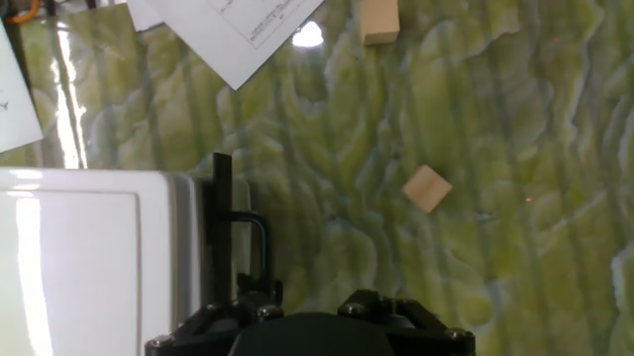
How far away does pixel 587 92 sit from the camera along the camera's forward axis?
406mm

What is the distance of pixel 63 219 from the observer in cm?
21.3

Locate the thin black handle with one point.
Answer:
(260,237)

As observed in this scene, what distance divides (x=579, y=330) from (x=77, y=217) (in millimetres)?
409

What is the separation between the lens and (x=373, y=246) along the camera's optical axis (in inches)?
16.04

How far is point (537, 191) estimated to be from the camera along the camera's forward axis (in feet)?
1.326

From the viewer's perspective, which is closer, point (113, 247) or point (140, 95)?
point (113, 247)

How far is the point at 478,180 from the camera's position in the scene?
0.406 m

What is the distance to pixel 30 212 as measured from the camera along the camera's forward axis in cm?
21.3

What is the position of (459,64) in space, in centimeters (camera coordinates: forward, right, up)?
(41.0, 12.7, 10.0)

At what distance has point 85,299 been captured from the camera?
21.2cm

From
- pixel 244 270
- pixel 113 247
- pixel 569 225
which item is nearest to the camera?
pixel 113 247

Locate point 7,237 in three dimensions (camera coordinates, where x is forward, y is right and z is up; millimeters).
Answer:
(213, -149, -30)

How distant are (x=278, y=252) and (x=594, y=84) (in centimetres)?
32.4

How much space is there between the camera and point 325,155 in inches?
16.21

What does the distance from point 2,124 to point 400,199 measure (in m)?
0.377

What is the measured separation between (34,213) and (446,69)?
339 millimetres
